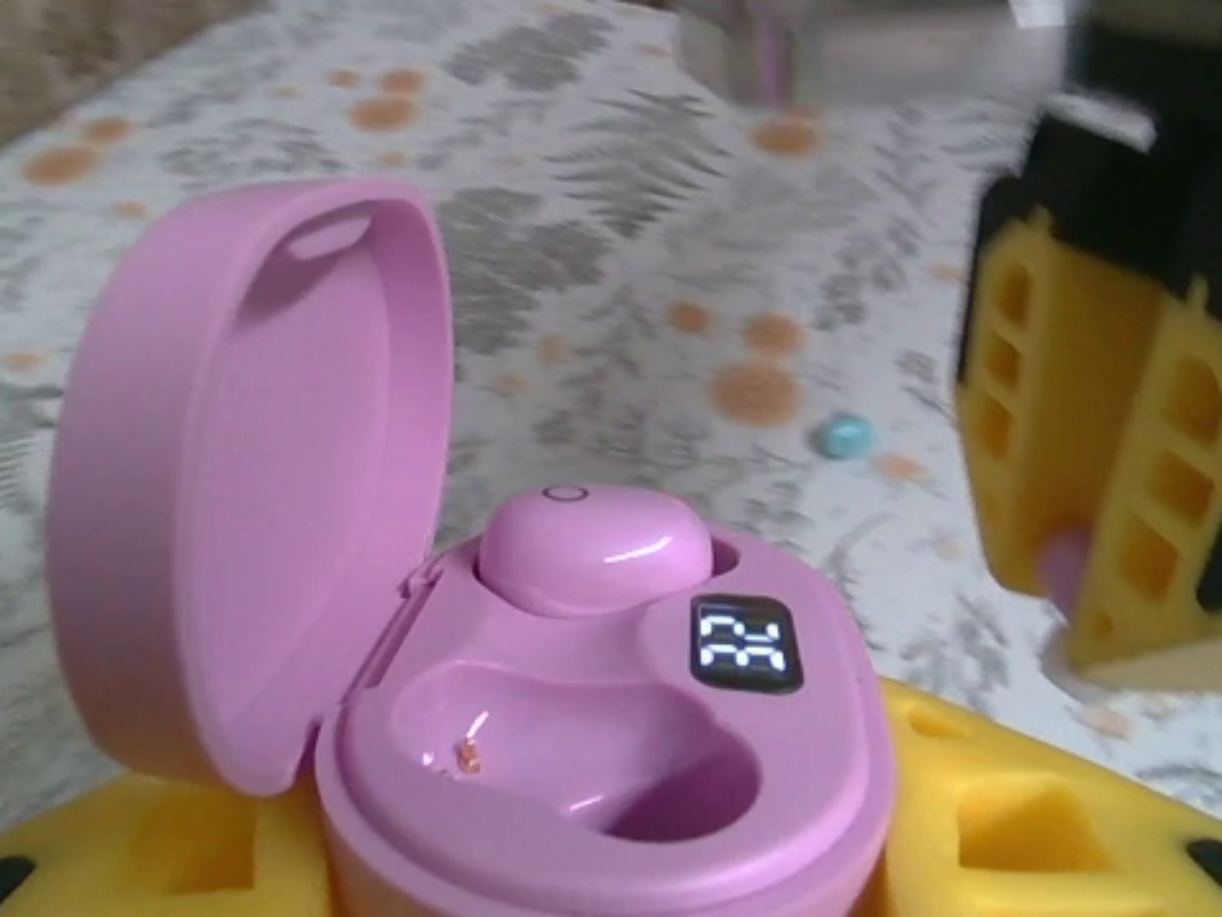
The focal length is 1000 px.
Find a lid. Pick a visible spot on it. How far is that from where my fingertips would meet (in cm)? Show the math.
Where the fingertips would meet: pixel (605, 740), depth ≈ 9.4 cm
Lid: pixel (250, 455), depth ≈ 7.7 cm
Ahead = object depth − fingertip depth = 7.7 − 9.4 = -1.7 cm
Right of the fingertips ≈ -2.8 cm
Down from the fingertips ≈ -2.8 cm
Total distance = √(ahead² + right² + down²) = √((-1.7)² + (-2.8)² + (-2.8)²) = 4.3 cm
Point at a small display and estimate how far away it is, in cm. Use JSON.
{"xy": [745, 648], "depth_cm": 7.8}
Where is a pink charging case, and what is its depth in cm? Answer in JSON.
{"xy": [591, 743], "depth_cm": 7.3}
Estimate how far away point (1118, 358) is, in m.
0.155
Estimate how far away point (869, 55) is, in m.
0.098
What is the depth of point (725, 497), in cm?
38.8
